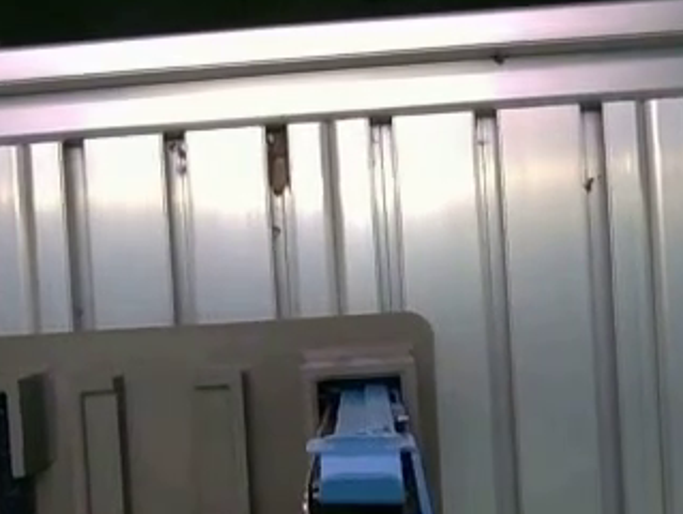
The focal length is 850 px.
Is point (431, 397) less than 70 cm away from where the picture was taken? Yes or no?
Yes
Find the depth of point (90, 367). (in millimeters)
317 mm
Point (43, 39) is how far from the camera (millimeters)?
1179 mm
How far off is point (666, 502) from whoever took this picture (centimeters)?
32.2 cm
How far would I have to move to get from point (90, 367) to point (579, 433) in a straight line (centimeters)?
18.7 cm
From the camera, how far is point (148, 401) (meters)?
0.316 m
